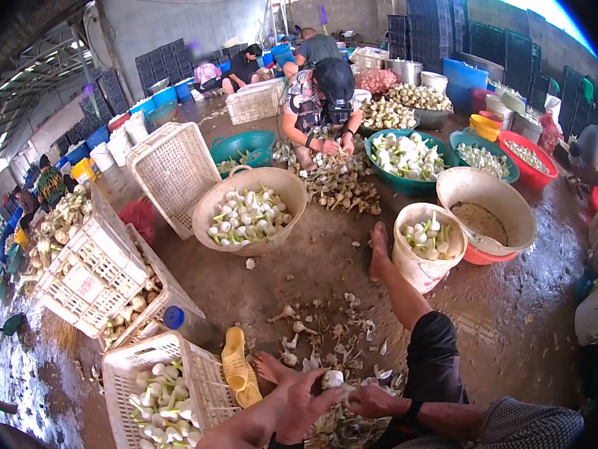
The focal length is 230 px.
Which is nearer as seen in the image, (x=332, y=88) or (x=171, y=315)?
(x=171, y=315)

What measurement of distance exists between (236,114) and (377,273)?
2280 millimetres

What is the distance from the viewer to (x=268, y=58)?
18.114 feet

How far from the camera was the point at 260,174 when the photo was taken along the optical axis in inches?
47.94

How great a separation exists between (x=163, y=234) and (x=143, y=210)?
0.355 meters

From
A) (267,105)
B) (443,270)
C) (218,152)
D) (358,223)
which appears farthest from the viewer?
(267,105)

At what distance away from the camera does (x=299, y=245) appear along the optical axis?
1017 millimetres

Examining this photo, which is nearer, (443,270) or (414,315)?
(414,315)

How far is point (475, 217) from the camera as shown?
92.7 cm

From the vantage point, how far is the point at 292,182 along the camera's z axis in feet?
3.625

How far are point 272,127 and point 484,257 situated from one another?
2.048 metres

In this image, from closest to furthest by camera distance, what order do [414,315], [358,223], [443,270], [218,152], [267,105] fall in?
[414,315], [443,270], [358,223], [218,152], [267,105]

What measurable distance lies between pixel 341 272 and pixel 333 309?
6.63 inches

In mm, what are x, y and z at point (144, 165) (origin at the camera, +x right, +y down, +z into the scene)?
(-845, -335, 1021)

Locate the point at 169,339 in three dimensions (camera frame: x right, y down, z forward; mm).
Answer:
(-356, 315, 498)

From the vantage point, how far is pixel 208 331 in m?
0.665

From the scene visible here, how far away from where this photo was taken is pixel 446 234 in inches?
29.24

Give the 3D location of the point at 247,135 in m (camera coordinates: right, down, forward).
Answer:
(-0.401, -0.698, 1.673)

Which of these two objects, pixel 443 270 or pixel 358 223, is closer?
pixel 443 270

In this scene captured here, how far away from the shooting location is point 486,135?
1250mm

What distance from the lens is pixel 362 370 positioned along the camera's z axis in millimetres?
627

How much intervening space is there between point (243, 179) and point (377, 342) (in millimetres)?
1032

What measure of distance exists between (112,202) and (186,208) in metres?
1.465
